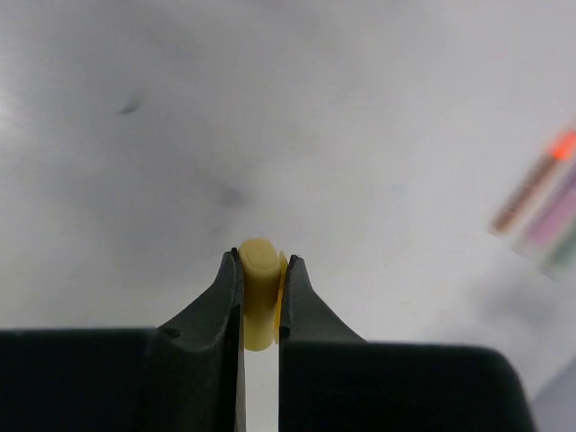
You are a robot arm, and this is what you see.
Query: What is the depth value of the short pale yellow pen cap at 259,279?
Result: 5.1 inches.
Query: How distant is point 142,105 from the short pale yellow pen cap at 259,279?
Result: 3.8 inches.
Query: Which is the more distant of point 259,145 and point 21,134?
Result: Point 259,145.
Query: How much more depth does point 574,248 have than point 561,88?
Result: 6.7 inches.
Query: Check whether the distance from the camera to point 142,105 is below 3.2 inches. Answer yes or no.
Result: No.
